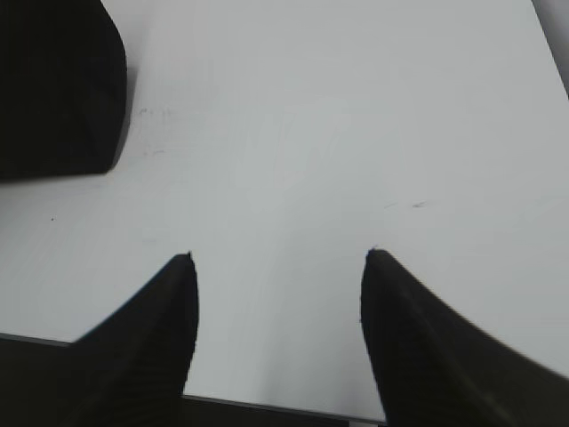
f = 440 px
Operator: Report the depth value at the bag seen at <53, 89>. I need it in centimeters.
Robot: 35.2 cm
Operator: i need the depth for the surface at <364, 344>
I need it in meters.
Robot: 0.334 m
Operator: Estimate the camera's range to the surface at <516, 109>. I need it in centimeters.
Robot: 45.4 cm
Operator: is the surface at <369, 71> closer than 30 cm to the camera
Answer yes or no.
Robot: no
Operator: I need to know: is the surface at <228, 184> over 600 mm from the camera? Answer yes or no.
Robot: no
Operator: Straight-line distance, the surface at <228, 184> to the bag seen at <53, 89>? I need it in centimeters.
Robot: 16.3 cm
